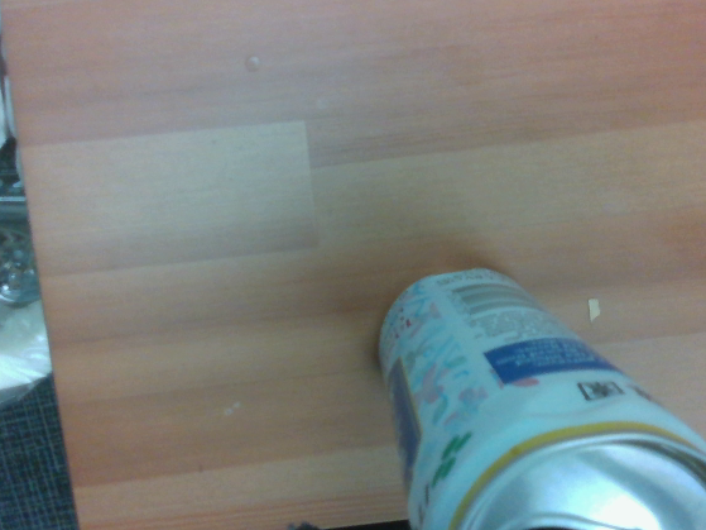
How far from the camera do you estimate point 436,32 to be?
27.7 cm

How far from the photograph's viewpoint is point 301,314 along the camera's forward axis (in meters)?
0.29

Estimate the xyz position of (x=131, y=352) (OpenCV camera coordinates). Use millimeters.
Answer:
(-82, 32, 284)

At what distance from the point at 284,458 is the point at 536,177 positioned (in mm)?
143

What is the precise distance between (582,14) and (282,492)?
0.693ft

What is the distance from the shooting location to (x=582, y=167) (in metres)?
0.29

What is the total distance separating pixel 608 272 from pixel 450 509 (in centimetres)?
15.9

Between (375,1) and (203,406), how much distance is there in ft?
0.53

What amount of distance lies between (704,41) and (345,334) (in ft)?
0.56

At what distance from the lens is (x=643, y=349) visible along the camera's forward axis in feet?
0.97

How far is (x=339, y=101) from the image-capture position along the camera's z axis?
278 millimetres

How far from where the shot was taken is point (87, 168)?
0.28m

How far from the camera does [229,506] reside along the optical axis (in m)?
0.30

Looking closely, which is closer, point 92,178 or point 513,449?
point 513,449

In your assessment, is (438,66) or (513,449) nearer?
(513,449)

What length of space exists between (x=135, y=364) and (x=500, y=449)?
0.17 meters

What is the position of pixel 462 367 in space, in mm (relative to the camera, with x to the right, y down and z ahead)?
(28, 26, 197)

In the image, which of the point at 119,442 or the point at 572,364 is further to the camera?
the point at 119,442

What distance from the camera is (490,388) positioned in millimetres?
180

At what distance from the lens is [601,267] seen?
290mm

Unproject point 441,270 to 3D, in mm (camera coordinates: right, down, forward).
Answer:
(33, 2, 287)
